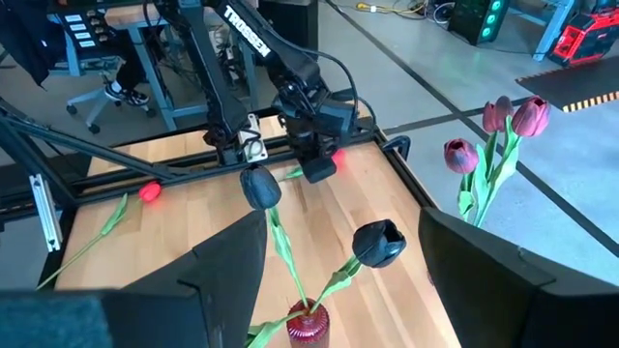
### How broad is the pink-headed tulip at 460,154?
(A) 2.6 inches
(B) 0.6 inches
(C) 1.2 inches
C

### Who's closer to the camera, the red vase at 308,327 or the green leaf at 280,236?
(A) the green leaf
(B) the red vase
A

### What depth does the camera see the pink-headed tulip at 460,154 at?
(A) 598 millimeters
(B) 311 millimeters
B

